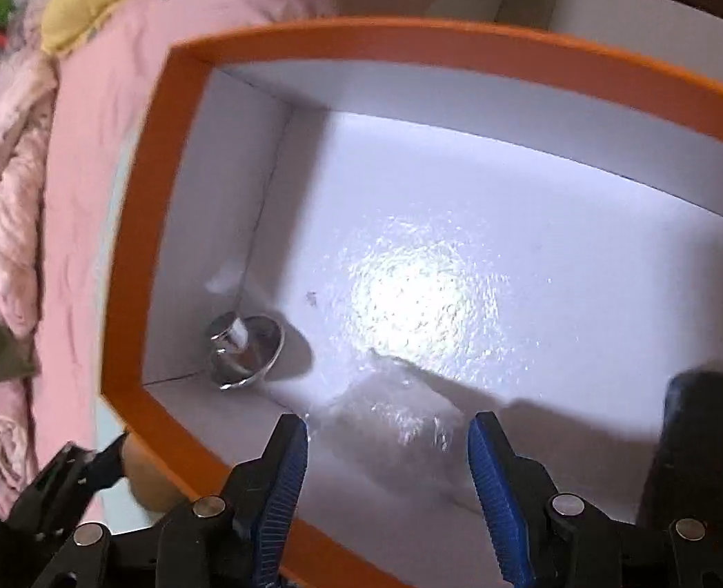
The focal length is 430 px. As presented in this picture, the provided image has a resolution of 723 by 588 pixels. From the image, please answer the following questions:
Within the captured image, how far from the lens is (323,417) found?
17.8 cm

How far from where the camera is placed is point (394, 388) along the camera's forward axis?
6.36 inches

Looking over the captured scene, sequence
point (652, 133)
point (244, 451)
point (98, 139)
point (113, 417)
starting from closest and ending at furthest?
point (652, 133) → point (244, 451) → point (113, 417) → point (98, 139)

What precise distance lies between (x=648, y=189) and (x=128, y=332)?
7.74 inches

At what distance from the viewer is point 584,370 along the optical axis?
126 millimetres

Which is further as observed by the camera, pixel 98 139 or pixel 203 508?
pixel 98 139

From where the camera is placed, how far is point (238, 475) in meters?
0.09

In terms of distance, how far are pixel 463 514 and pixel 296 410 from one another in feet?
0.28

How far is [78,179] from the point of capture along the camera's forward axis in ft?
1.85

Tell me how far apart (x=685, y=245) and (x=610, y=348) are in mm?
43

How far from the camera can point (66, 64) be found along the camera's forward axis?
2.017 feet

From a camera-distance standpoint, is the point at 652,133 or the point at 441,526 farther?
the point at 441,526

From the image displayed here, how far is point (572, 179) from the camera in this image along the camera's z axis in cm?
12.6

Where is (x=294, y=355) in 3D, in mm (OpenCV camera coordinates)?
(-30, 27, 186)

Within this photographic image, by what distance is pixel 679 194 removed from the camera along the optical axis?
4.25 inches

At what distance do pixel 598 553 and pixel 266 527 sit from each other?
63 mm

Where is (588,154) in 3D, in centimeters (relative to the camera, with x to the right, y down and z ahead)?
(7.2, -4.6, 11.9)

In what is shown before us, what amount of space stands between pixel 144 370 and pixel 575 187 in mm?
181

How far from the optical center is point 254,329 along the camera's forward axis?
0.619 feet

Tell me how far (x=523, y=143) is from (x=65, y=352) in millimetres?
737

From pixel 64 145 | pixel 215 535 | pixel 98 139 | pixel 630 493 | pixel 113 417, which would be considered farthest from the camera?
pixel 64 145

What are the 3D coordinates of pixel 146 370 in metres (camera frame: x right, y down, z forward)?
(-0.093, 0.032, 0.166)
